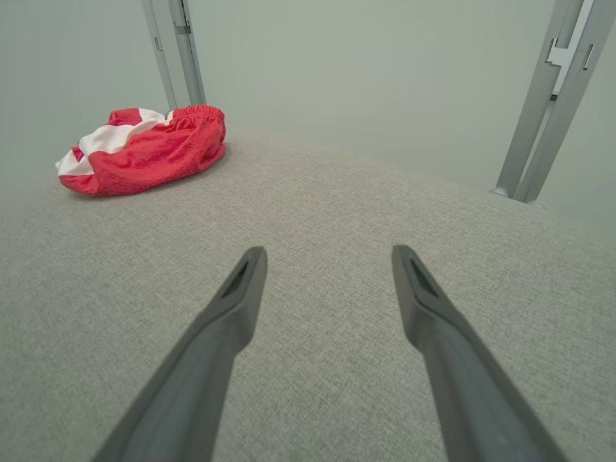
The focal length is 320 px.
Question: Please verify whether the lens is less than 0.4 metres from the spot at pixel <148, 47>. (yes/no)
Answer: no

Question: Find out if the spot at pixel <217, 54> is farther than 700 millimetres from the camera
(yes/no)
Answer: yes

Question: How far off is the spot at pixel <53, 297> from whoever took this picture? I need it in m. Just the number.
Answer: 0.242

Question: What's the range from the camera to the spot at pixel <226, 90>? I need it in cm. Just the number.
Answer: 105.2

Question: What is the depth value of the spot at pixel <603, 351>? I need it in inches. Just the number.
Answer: 6.9

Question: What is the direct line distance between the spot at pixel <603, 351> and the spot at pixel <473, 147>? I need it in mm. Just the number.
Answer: 527

